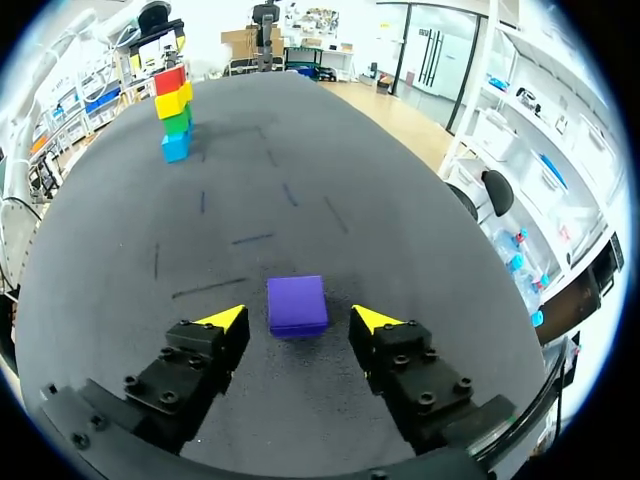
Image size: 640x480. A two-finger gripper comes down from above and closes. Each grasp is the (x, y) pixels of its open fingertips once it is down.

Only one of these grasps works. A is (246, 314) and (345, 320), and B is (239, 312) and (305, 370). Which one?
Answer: A

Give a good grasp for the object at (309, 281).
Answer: [[254, 316], [334, 310]]

